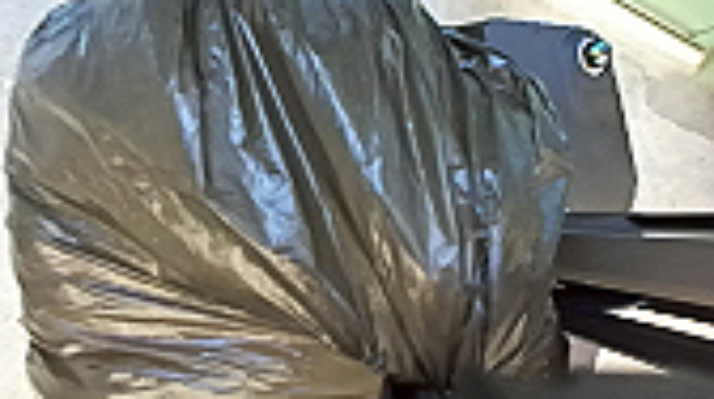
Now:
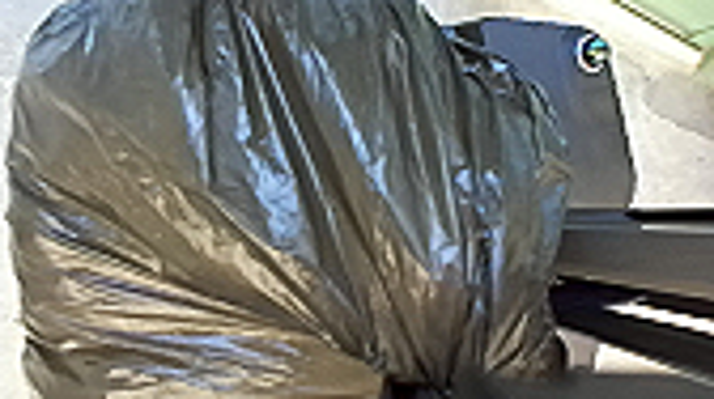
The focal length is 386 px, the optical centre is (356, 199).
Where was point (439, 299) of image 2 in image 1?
[438, 299]
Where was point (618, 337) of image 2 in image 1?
[618, 341]
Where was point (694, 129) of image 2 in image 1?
[695, 129]
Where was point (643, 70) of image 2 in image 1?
[644, 70]
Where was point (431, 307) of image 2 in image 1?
[430, 308]
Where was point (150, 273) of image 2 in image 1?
[149, 277]
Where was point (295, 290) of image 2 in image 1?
[295, 294]
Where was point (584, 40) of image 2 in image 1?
[585, 42]
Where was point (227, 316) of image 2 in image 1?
[228, 320]
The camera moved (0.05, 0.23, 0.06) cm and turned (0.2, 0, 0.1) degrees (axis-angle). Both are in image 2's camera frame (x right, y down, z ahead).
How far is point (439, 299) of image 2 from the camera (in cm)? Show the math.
Same point in image 1: (438, 299)
Lens distortion: small
With the camera's turn undone = (438, 299) rotated by (-0.2, 0, -0.1) degrees = (438, 300)
Disparity in x = 438 - 439 = -1 px, too small to triangulate
Depth ≈ 12.5 cm
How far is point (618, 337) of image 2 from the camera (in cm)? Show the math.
Same point in image 1: (618, 341)
Lens distortion: small
With the camera's turn undone = (618, 341) rotated by (-0.2, 0, -0.1) degrees = (619, 342)
Disparity in y = 342 - 337 = 5 px, too small to triangulate
Depth ≈ 21.2 cm
